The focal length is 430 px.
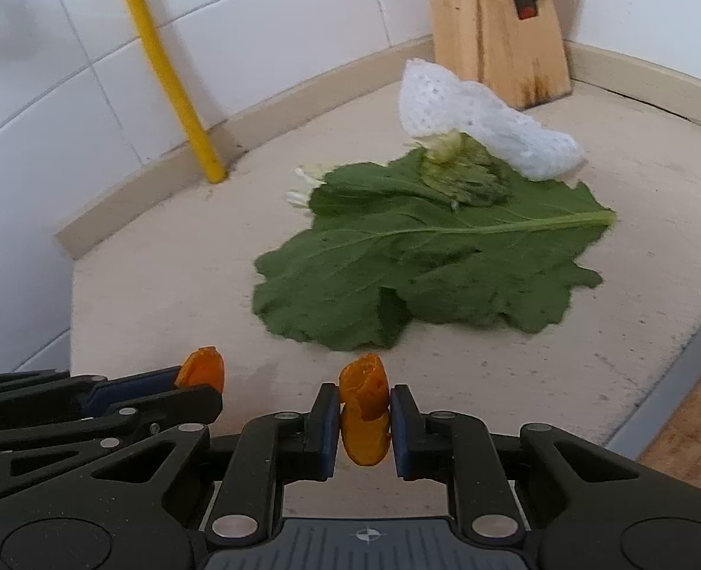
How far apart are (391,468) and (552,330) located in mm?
104

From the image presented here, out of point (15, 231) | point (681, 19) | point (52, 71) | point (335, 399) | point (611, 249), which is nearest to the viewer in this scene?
point (335, 399)

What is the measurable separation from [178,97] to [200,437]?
1.288 feet

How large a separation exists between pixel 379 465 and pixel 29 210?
436 mm

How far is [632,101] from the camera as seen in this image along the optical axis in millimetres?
344

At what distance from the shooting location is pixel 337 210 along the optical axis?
294mm

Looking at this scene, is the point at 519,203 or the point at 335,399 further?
the point at 519,203

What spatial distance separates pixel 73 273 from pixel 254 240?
0.745 ft

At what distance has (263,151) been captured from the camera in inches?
17.66

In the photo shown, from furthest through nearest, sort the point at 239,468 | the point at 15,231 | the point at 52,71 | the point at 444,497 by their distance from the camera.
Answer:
the point at 15,231 > the point at 52,71 > the point at 444,497 > the point at 239,468

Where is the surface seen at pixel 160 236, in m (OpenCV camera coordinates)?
(-0.177, -0.045, 0.384)

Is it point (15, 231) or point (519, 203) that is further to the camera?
point (15, 231)

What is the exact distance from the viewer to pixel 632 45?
0.325 meters

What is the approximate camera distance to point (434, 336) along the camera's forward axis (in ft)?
0.729

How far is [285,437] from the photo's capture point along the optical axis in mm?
95

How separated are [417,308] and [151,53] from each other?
351 millimetres

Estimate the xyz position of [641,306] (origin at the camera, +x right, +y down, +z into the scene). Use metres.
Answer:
(0.152, 0.011, 0.195)

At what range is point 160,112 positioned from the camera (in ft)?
1.323

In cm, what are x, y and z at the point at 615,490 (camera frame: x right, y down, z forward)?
(4.3, 3.4, 5.7)

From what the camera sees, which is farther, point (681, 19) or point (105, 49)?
point (105, 49)

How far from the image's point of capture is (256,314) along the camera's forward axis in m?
0.269

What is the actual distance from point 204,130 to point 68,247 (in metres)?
0.195

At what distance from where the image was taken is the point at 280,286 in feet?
0.875
